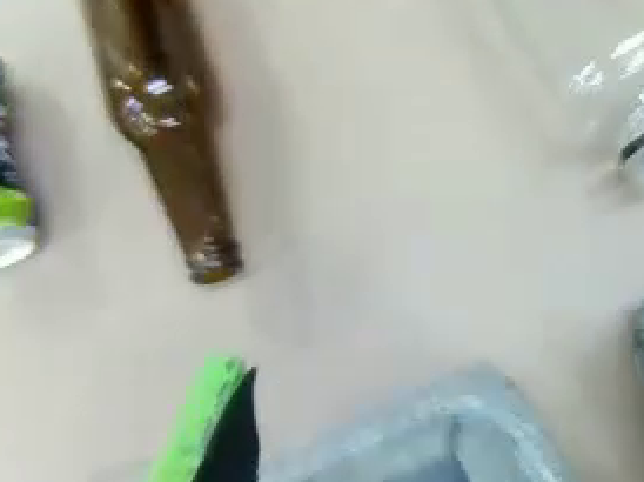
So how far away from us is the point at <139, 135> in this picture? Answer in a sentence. The point at <139, 135> sits 15.3 inches from the camera.
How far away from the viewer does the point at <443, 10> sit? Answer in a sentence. From the look of it, the point at <443, 10> is 15.9 inches from the camera.
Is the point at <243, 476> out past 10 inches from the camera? no
